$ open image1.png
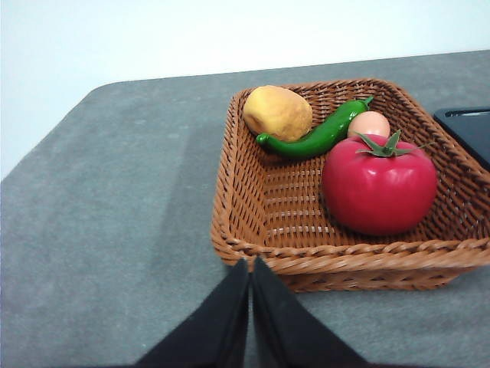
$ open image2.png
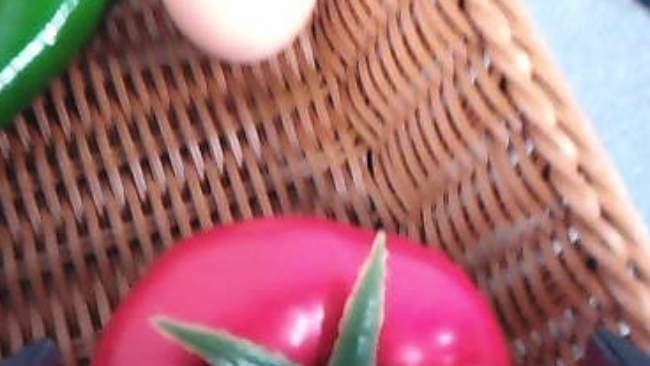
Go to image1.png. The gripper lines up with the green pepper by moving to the right.
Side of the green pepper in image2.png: left.
